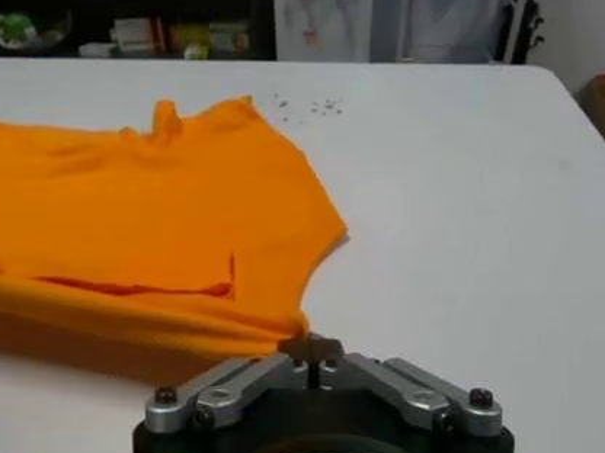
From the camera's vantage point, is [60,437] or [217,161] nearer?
[60,437]

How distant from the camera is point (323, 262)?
35.9 centimetres

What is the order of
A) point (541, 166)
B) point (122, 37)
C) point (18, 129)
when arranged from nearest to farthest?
point (541, 166), point (18, 129), point (122, 37)

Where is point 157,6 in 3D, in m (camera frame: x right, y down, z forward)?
(-0.553, -0.839, 1.824)

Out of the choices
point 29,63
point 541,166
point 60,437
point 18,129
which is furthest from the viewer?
point 29,63

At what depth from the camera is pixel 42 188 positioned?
0.437 m

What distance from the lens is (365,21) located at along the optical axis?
1.468 meters

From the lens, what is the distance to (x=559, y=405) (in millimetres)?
264

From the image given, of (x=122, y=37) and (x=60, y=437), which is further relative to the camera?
(x=122, y=37)

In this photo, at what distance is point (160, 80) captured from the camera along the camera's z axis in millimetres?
658

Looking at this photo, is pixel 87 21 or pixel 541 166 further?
pixel 87 21

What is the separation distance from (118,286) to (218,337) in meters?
0.081

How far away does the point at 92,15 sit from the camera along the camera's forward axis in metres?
1.871

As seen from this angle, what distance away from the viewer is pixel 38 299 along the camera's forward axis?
0.931ft

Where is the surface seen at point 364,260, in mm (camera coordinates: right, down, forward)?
(45, 25, 360)

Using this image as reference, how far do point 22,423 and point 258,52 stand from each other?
1634mm

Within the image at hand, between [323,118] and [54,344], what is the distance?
37.1 cm

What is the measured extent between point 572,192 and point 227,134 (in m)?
0.330

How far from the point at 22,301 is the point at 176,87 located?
0.420m

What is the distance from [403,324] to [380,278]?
45 mm

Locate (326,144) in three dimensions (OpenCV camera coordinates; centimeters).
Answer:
(2.4, -8.5, 50.3)

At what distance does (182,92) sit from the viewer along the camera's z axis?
62.3cm

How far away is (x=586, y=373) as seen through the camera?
0.917 ft
